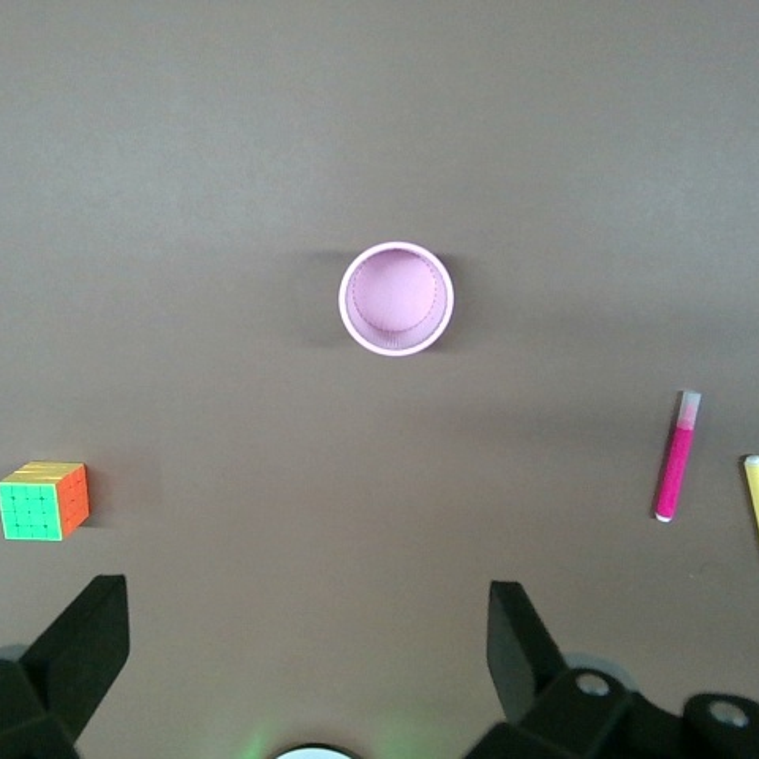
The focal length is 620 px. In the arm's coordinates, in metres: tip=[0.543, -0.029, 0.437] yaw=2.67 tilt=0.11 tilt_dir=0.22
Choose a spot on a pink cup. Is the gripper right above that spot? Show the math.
Pink cup: pixel (396, 299)
Where the gripper would land: (374, 377)
Offset right in the picture ≈ 0.021 m
Offset up in the picture ≈ 0.075 m
Picture right, in the arm's axes = (cos(yaw), sin(yaw)) = (cos(2.67), sin(2.67)) = (-0.891, 0.454)
Picture up, in the arm's axes = (-sin(yaw), cos(yaw)) = (-0.454, -0.891)
Move = offset right × picture right + offset up × picture up = 0.021 × (-0.891, 0.454) + 0.075 × (-0.454, -0.891) = (-0.053, -0.057) m
Target = tip + move = (0.543, -0.029) + (-0.053, -0.057) = (0.490, -0.086) m
Distance to move = √((-0.053)² + (-0.057)²) = 0.078 m
Lined up (within 0.02 m)? 0.078 ≥ 0.02, so no
